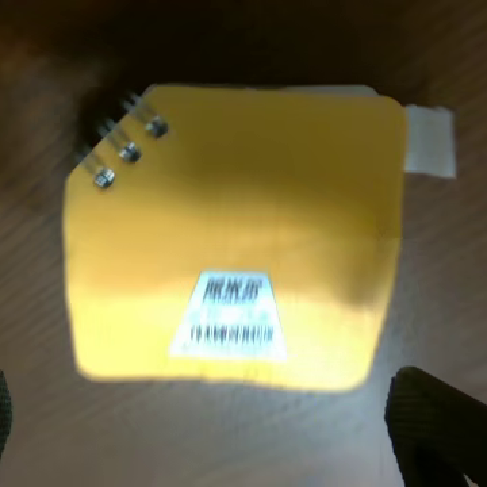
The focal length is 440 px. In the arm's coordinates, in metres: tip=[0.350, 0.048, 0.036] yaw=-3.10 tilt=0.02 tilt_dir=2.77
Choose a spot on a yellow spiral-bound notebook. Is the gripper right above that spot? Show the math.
Yellow spiral-bound notebook: pixel (234, 190)
Spot straight below the gripper: (194, 342)
Gap right in the picture ≈ 0.009 m
Gap up in the picture ≈ 0.041 m
Picture right, in the arm's axes = (cos(yaw), sin(yaw)) = (cos(-3.10), sin(-3.10)) = (-0.999, -0.042)
Picture up, in the arm's axes = (-sin(yaw), cos(yaw)) = (0.042, -0.999)
Move = gap right × picture right + gap up × picture up = 0.009 × (-0.999, -0.042) + 0.041 × (0.042, -0.999) = (-0.007, -0.041) m
Target = tip + move = (0.350, 0.048) + (-0.007, -0.041) = (0.343, 0.007) m
Length of the move = √((-0.007)² + (-0.041)²) = 0.042 m
Lined up (within 0.02 m)? 0.042 ≥ 0.02, so no
